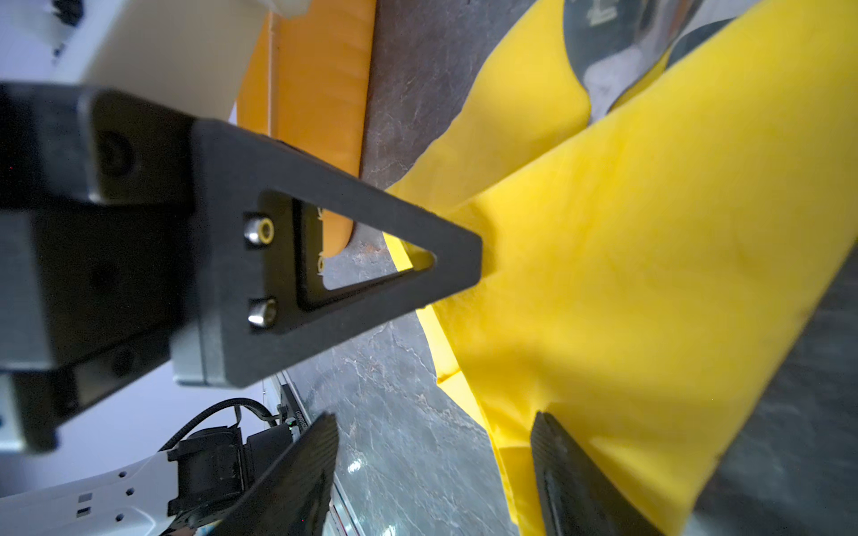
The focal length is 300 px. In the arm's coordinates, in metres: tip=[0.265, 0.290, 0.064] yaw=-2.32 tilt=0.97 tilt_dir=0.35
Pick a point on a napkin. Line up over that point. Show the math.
Napkin: at (650, 278)
Going straight down, the gripper lands at: (499, 394)
Offset right in the picture ≈ 0.044 m
Offset up in the picture ≈ 0.047 m
Picture right, in the arm's axes = (cos(yaw), sin(yaw)) = (cos(-2.32), sin(-2.32)) = (-0.681, -0.732)
Picture up, in the arm's axes = (-sin(yaw), cos(yaw)) = (0.732, -0.681)
Move = offset right * picture right + offset up * picture up = 0.044 * (-0.681, -0.732) + 0.047 * (0.732, -0.681) = (0.004, -0.064) m
New position = tip + move = (0.265, 0.290) + (0.004, -0.064) = (0.269, 0.226) m
Distance to move = sqrt(0.004^2 + (-0.064)^2) = 0.064 m
Lined up before moving (within 0.02 m)? 0.064 >= 0.02, so no
